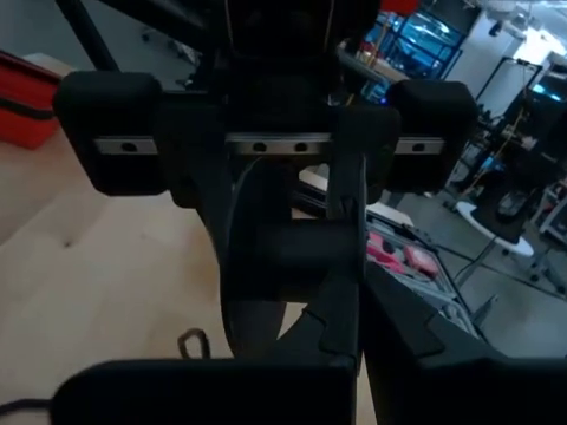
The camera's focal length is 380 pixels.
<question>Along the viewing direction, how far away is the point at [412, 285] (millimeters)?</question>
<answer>505 mm.</answer>
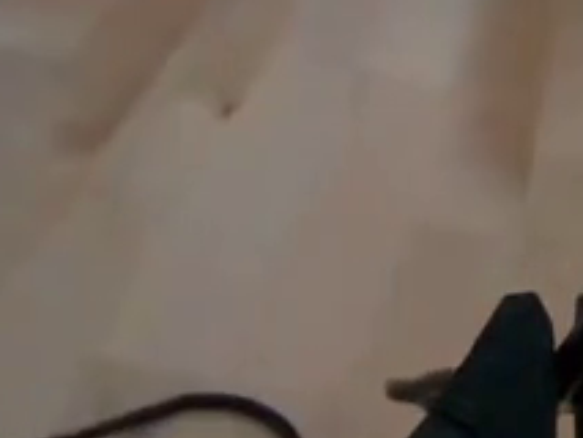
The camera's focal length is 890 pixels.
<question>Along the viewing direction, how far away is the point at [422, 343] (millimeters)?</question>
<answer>308 mm.</answer>
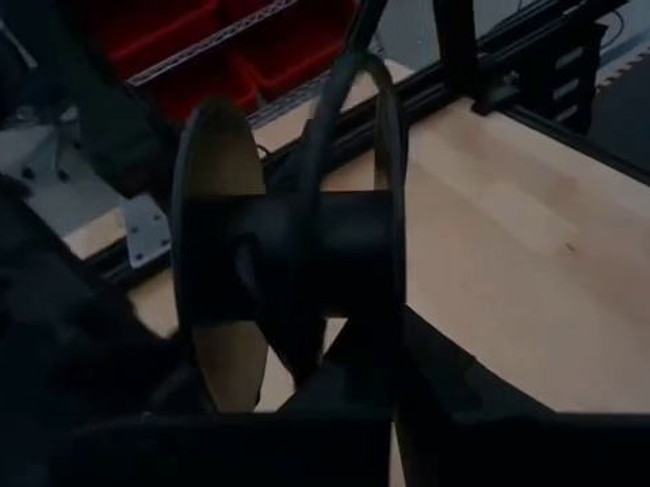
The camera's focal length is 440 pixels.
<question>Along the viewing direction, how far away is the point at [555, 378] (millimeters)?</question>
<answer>282 mm.</answer>
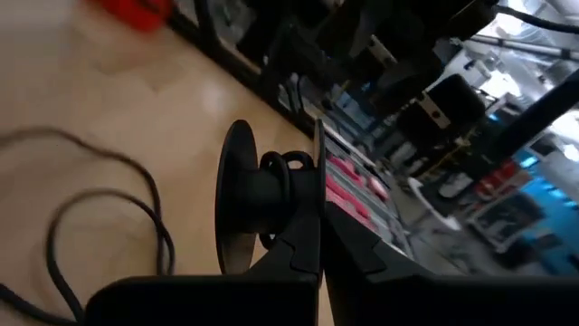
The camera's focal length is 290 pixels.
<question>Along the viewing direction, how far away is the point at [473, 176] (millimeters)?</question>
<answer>1597 mm.</answer>
